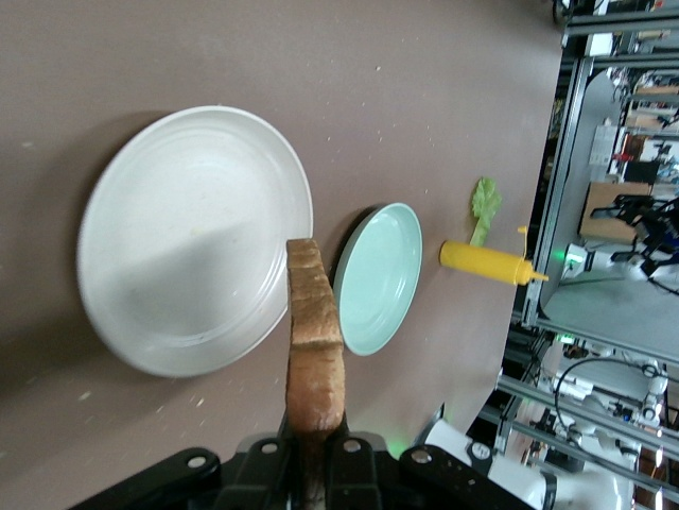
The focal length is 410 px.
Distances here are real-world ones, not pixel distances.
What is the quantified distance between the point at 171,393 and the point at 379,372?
0.384 metres

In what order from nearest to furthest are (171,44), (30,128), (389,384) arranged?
(30,128) < (171,44) < (389,384)

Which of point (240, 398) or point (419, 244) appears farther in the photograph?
point (419, 244)

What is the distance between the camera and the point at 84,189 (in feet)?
0.810

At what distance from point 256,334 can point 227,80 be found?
0.213 m

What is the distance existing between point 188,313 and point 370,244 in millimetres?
269

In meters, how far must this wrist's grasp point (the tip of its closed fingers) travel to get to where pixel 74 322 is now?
0.188

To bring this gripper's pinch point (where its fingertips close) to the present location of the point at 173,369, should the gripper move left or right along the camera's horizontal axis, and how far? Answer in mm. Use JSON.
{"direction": "left", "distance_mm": 115}

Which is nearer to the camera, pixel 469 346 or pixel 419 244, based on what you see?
pixel 419 244

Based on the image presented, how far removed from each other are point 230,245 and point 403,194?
31.5cm

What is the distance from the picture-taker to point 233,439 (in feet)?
1.338

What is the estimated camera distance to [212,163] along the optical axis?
0.308m

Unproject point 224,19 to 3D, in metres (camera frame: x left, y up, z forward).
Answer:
(0.086, 0.174, 0.297)

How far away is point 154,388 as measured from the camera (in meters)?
0.319

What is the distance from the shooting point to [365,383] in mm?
623

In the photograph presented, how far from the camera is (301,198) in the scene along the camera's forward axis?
1.254 ft

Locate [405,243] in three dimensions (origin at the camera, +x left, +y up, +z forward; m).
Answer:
(-0.090, 0.022, 0.590)

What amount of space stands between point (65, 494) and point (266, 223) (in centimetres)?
24.5

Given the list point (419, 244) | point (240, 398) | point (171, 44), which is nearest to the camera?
point (171, 44)

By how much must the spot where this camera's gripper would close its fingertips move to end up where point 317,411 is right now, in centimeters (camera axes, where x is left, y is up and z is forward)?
(-0.3, 2.0, -4.9)

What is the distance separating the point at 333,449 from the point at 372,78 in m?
0.432

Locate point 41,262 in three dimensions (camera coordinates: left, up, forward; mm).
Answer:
(176, -2, 237)

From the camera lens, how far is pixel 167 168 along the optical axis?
0.275m

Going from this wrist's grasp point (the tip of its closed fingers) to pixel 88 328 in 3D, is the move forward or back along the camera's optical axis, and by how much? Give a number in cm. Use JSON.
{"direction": "forward", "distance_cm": 10.3}

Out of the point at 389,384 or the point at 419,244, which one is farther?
the point at 389,384

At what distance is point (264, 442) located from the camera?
11.9 centimetres

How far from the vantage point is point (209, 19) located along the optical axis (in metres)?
0.287
